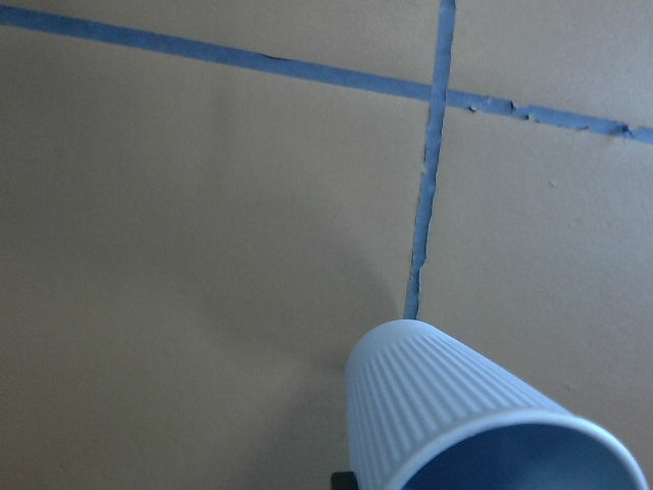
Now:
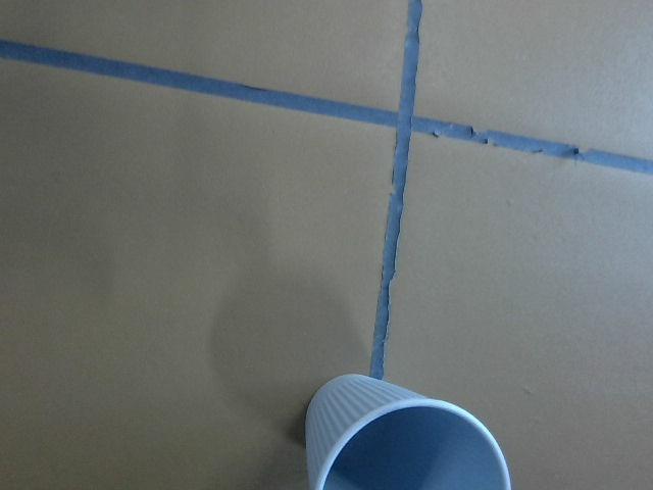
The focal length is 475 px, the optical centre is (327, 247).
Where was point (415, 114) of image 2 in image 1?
[450, 88]
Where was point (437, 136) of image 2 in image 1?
[473, 111]
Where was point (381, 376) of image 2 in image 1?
hidden
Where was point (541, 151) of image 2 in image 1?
[586, 128]
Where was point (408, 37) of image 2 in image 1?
[443, 3]
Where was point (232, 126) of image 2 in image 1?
[251, 98]
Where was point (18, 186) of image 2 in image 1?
[25, 162]
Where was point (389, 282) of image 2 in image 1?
[419, 268]
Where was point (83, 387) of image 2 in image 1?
[93, 377]
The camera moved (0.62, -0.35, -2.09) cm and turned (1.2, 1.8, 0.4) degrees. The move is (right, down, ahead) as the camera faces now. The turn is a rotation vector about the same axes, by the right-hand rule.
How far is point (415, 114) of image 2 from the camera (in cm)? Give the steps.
In image 1: (450, 88)
Lens distortion: small
Corrected for the turn = (450, 88) rotated by (-1.2, -1.8, -0.4) degrees = (432, 99)
Parallax in x = 432 - 415 = 17 px
Pixels from centre = 432 - 327 = 105 px
Depth = (focal length * move right - pixels from centre * move ahead) / parallax = (475 * 0.62 - 105 * (-2.09)) / 17 = (294.5 - (-219.45)) / 17 = 513.95 / 17 = 30.2 cm
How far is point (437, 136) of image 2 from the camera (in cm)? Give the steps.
In image 1: (473, 111)
Lens distortion: small
Corrected for the turn = (473, 111) rotated by (-1.2, -1.8, -0.4) degrees = (455, 122)
Parallax in x = 455 - 437 = 18 px
Pixels from centre = 455 - 327 = 128 px
Depth = (focal length * move right - pixels from centre * move ahead) / parallax = (475 * 0.62 - 128 * (-2.09)) / 18 = (294.5 - (-267.52)) / 18 = 562.02 / 18 = 31.2 cm
